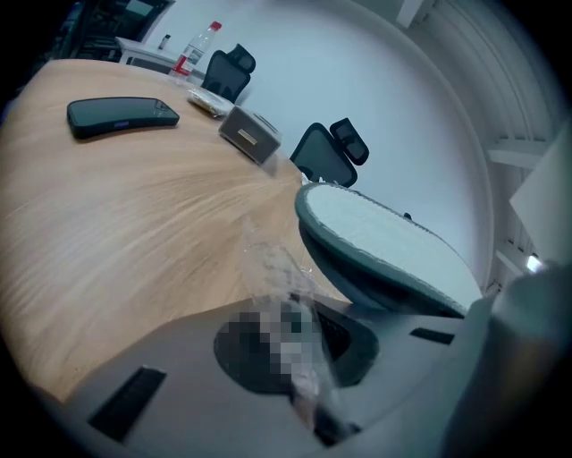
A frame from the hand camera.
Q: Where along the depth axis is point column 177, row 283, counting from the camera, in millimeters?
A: 69 millimeters.
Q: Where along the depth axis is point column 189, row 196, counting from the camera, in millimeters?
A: 111 millimeters.
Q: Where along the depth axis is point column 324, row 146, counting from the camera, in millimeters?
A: 799 millimeters.
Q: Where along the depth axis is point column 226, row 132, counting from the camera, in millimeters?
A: 223 millimeters.
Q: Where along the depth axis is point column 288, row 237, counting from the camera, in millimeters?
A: 198 millimeters.
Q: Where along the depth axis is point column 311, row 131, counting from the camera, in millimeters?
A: 735 millimeters.
